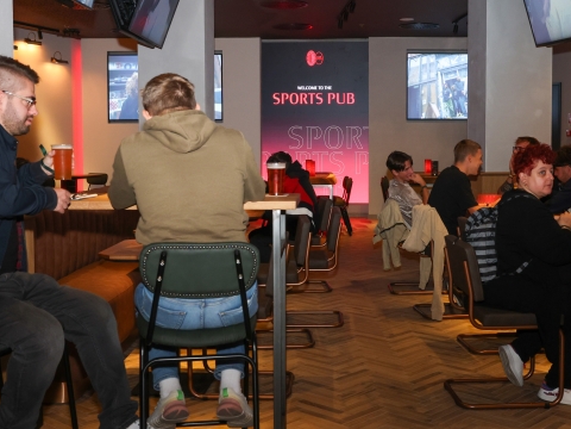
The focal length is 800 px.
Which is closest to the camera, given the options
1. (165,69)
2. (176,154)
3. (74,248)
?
(176,154)

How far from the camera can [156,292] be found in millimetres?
2667

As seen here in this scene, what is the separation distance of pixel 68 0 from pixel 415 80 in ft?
30.9

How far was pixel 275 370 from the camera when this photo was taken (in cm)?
336

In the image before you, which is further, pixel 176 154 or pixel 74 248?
pixel 74 248

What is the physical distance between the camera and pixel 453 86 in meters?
14.3

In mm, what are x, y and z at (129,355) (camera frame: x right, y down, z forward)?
(-994, 896, 5047)

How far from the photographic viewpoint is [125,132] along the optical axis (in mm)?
14108

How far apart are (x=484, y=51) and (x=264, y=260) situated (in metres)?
4.25

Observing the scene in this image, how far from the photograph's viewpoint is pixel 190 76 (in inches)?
286

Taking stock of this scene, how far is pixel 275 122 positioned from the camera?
47.9 ft

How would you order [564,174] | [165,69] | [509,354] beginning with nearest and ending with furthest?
[509,354], [564,174], [165,69]

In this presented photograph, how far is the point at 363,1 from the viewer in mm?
10787

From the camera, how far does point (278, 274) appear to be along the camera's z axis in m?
3.30

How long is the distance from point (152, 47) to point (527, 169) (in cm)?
394

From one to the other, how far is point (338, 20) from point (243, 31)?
73.3 inches

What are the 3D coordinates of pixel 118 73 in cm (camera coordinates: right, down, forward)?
(-296, -249, 1405)

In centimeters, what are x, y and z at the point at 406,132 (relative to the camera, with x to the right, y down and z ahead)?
(216, -146, 1428)

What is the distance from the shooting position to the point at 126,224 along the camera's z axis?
6138mm

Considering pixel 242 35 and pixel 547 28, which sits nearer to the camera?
pixel 547 28

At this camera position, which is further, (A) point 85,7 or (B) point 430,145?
(B) point 430,145

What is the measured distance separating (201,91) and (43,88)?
229 inches

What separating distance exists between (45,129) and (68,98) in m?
1.04
